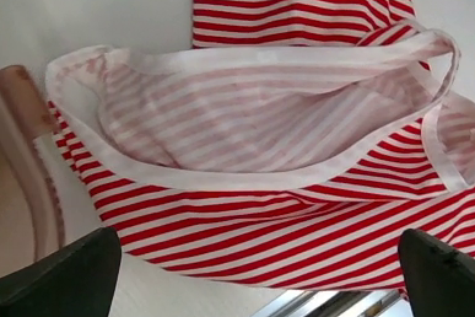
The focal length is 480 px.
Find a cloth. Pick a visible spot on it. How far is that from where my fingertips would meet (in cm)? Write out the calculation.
Where the fingertips would meet: at (263, 245), depth: about 14.9 cm
Cloth: at (269, 165), depth: about 29.9 cm
Forward = object depth - fingertip depth = 29.9 - 14.9 = 15.0 cm
Right of the fingertips: about 0.2 cm
Down from the fingertips: about -3.0 cm
Straight-line distance = sqrt(forward^2 + right^2 + down^2) = sqrt(15.0^2 + 0.2^2 + (-3.0)^2) = 15.3 cm
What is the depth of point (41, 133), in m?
0.225
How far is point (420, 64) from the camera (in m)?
0.378
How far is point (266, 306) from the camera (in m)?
0.362
